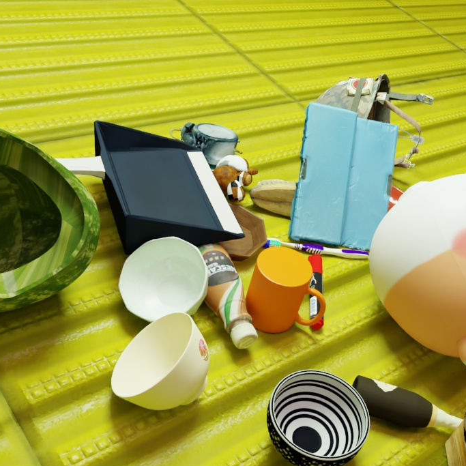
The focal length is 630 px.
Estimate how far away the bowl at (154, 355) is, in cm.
73.4
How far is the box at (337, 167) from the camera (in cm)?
105.8
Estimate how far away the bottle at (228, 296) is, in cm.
86.3
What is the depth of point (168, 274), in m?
0.804
